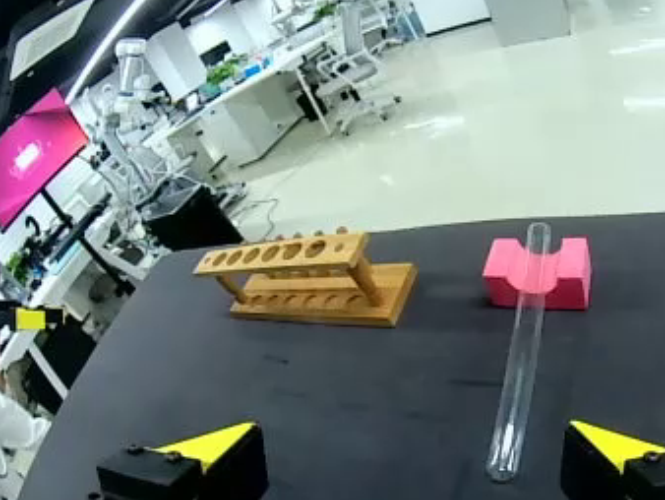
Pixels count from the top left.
Prompt: Which object lies further away from the lens, point [248, 353] or point [571, 203]?
Response: My answer is point [571, 203].

Prompt: Of point [97, 154] and point [508, 148], which has the smaller depth?
Response: Point [508, 148] is nearer.

Prompt: How far is it from point [364, 313] over to point [522, 103]?
Response: Looks like 2.4 m.

Prompt: Can you tell if point [437, 16] is more than 2 m away from the camera? Return a boolean.
Response: True

Prompt: What distance is point [522, 103] from the camera at?
Response: About 2.3 m from the camera.

Prompt: Along the viewing direction, how far away is point [364, 313]?
Response: Close to 0.4 m.

Prompt: what's the real distance point [248, 353] to point [97, 154]
Response: About 4.3 m apart.

